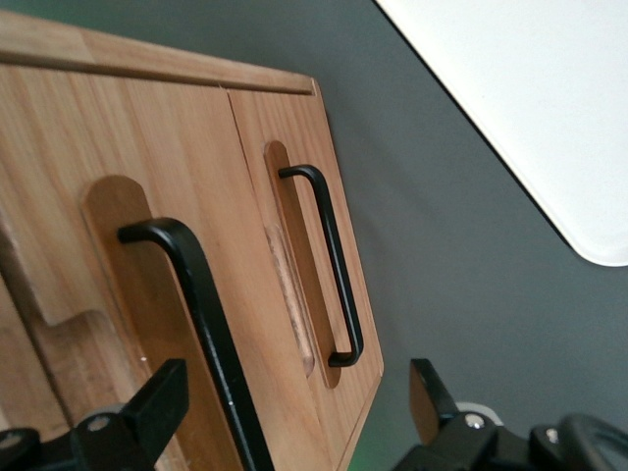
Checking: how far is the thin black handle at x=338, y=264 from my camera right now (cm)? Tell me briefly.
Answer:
Approximately 28.9 cm.
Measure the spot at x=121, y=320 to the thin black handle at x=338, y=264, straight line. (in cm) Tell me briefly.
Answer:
Somewhere around 16.7 cm.
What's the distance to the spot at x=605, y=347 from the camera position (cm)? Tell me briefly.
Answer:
Maybe 35.1 cm.
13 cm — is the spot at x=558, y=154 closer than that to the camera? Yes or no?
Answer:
No
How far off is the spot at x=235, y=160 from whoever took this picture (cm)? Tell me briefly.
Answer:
Roughly 23.8 cm from the viewpoint.
